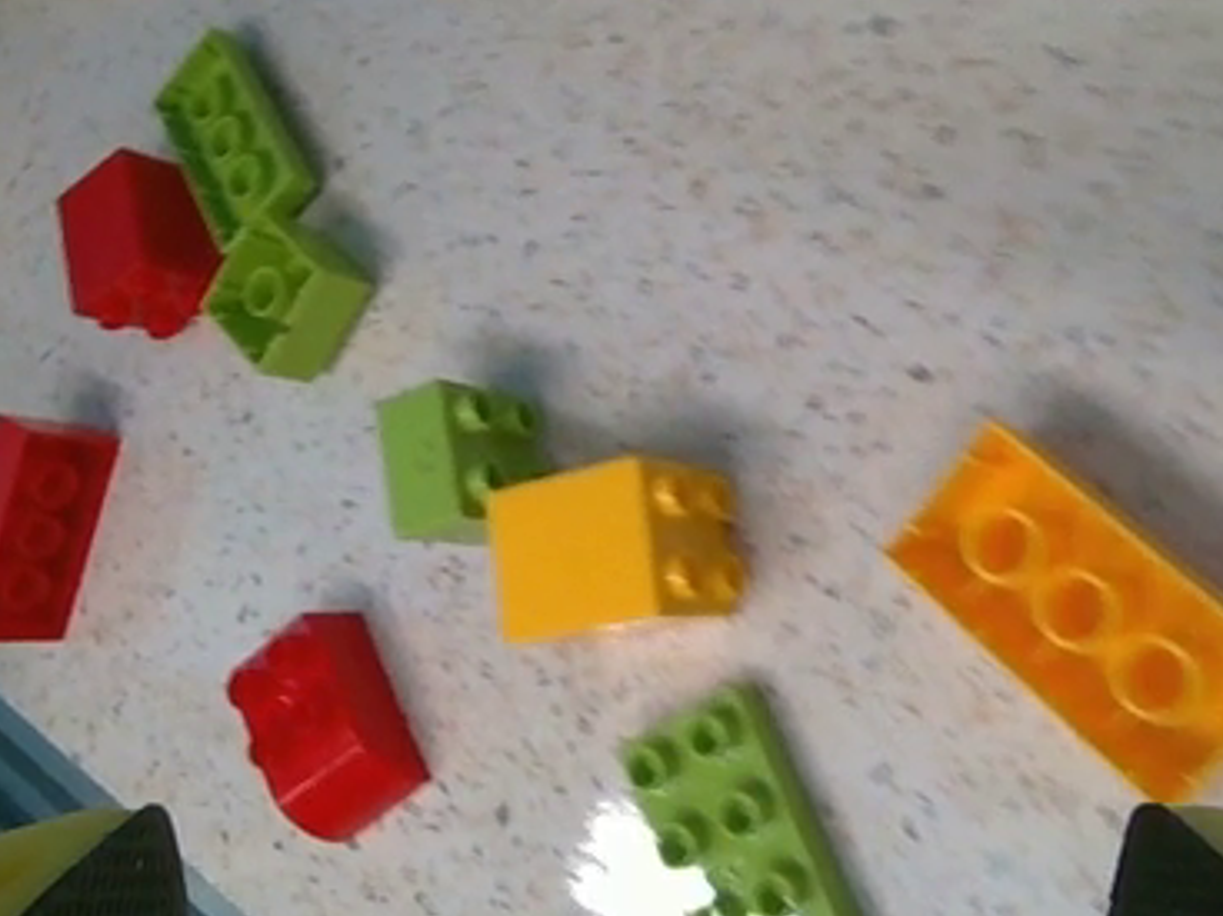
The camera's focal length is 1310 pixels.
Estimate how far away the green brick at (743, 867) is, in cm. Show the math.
Physical span ~ 2.8 cm
Opposite edges: (693, 890), (821, 833)
Span in the image = sqrt((821 - 693)**2 + (890 - 833)**2) = 140 px
Distance = focal length * physical span / span in the image = 1310 * 2.8 / 140 = 26.2 cm
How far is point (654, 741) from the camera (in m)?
0.266
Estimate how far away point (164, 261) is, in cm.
35.3
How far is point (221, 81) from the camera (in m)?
0.372
